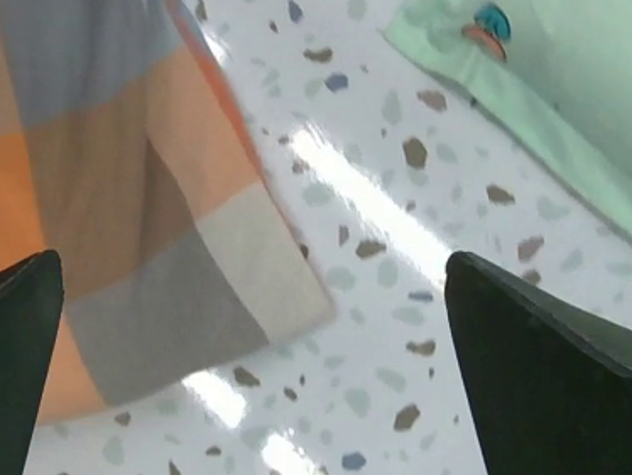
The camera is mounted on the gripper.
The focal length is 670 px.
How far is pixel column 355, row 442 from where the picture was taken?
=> 45.7 cm
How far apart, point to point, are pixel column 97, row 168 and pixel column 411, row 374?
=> 24.5 cm
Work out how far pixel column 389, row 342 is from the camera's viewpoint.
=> 45.6 cm
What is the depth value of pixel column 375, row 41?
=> 45.0 cm
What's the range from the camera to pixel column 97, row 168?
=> 39.7 cm
